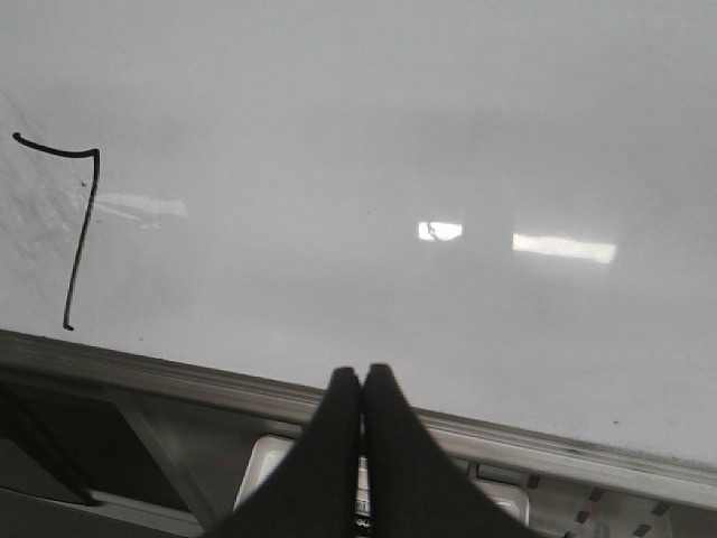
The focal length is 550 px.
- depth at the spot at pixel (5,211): 30.6 centimeters
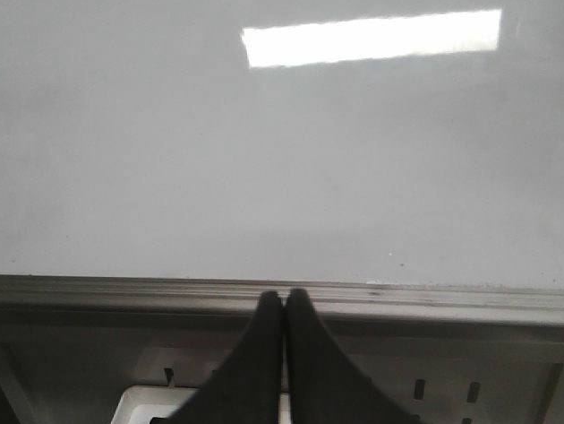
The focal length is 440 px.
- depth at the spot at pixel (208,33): 28.7 centimeters
